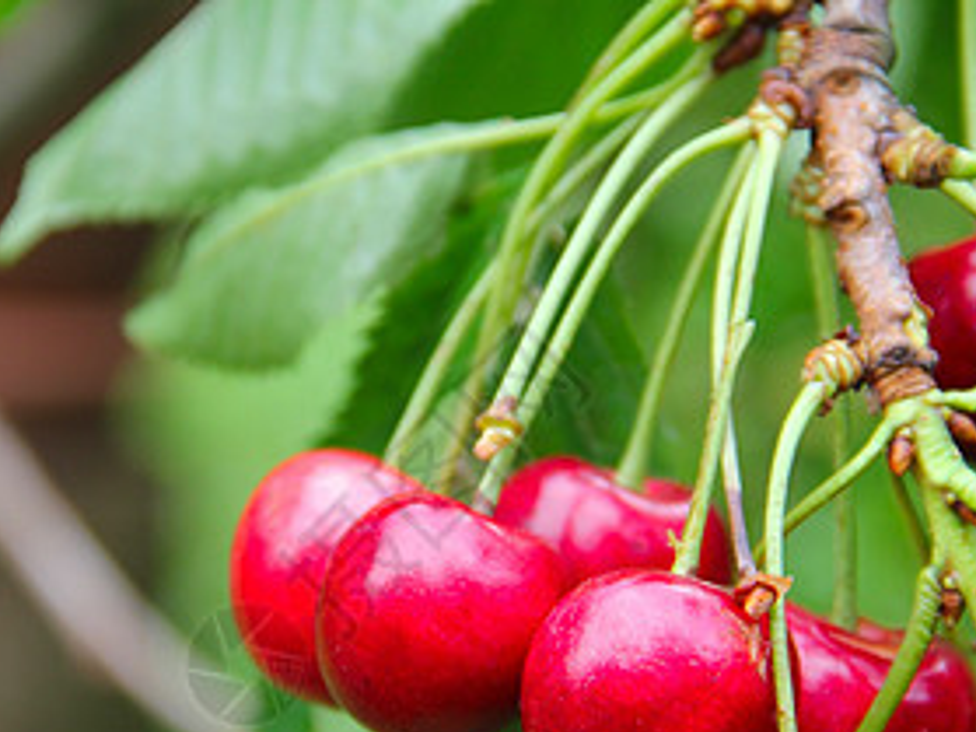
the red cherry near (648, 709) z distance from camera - 213 mm
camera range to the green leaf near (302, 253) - 285 mm
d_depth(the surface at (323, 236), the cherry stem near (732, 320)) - 57 mm
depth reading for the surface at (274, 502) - 241 mm
